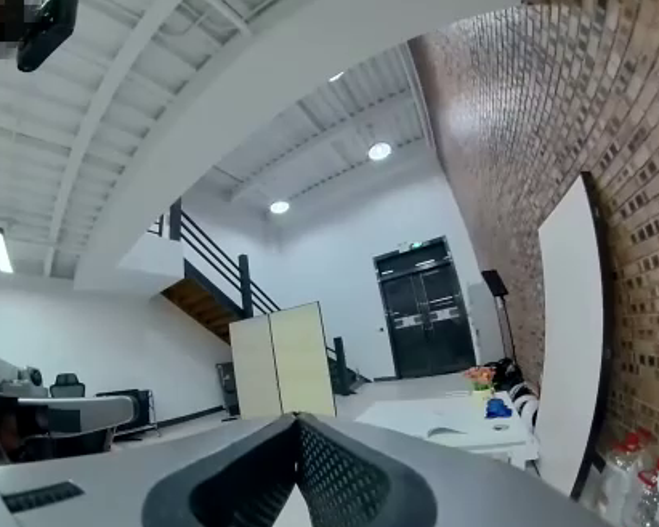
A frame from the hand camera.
camera-to-pixel (145,263) distance (m): 2.84
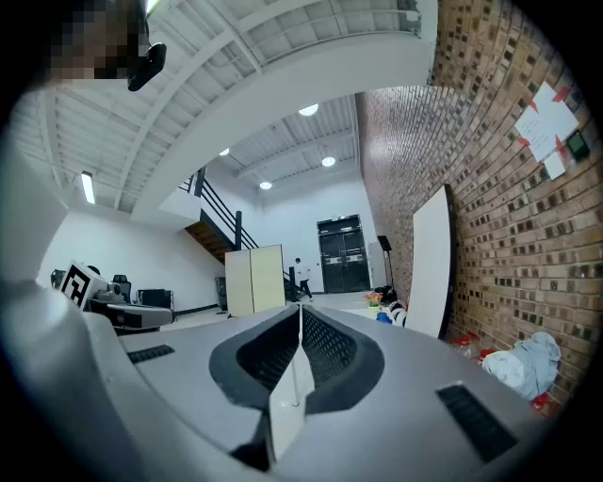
camera-to-pixel (223,230) distance (m): 4.80
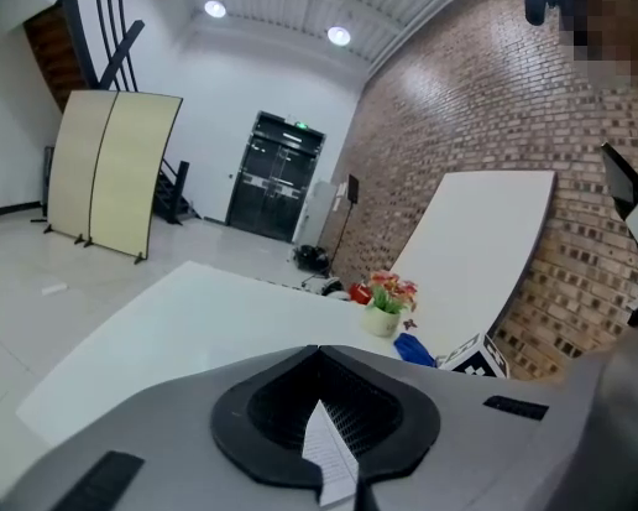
camera-to-pixel (346,270) distance (m): 2.81
